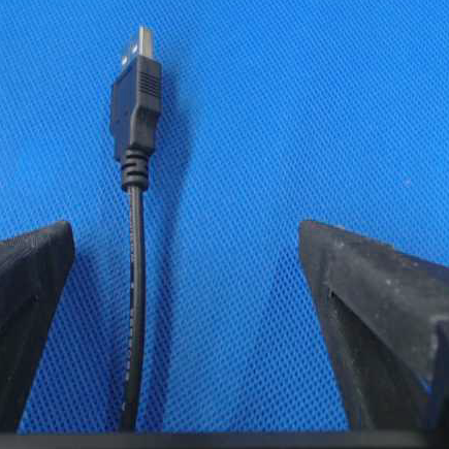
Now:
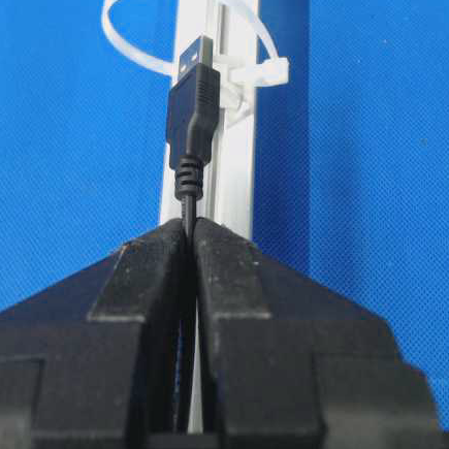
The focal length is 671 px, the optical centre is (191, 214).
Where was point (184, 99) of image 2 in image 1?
moved
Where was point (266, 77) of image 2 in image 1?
out of view
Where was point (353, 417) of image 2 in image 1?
on the gripper
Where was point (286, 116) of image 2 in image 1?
out of view
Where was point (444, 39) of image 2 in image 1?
out of view
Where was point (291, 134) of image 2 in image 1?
out of view
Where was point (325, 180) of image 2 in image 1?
out of view
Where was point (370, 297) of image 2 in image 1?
out of view
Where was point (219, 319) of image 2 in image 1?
on the gripper
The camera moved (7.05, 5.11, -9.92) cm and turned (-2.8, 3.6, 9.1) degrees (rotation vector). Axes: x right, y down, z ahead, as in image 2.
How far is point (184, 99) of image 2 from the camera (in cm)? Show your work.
Same point in image 1: it moved, so can't triangulate
Estimated depth ~ 15.2 cm
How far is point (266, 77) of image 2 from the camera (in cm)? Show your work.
Same point in image 1: out of view, so can't triangulate
Estimated depth ~ 21.2 cm
